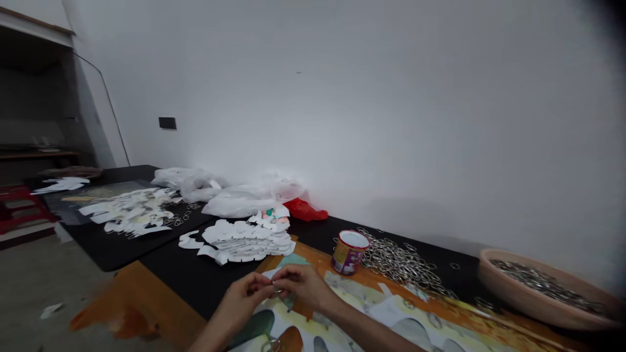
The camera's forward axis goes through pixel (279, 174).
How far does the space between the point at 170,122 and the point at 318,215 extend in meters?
1.147

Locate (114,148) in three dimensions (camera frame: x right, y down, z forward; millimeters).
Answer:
(-1521, -316, 1419)

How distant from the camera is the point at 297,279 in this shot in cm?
32.8

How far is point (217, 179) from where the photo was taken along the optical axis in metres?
0.914

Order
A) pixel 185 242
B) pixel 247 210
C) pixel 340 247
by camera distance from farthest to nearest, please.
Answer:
pixel 247 210
pixel 185 242
pixel 340 247

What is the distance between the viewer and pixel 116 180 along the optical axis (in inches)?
58.07

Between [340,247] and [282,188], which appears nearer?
[340,247]

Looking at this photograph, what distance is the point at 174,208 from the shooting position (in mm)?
670

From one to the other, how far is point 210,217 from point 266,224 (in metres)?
0.256

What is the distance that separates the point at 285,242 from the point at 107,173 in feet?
6.109

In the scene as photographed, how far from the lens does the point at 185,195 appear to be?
757 millimetres

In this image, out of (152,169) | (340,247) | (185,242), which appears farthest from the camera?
(152,169)

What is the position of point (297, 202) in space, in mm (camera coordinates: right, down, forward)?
(75, 154, 642)

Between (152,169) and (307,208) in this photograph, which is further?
(152,169)

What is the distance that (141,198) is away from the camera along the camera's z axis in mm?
629

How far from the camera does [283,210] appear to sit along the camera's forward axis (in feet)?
1.976

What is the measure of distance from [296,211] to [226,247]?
29.9 centimetres

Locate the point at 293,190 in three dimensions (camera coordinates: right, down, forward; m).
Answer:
(0.061, 0.090, 0.644)

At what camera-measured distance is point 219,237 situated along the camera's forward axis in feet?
1.570

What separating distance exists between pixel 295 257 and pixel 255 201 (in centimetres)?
28.6

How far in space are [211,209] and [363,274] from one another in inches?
21.84

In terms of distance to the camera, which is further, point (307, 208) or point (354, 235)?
point (307, 208)

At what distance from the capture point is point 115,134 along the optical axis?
1377mm
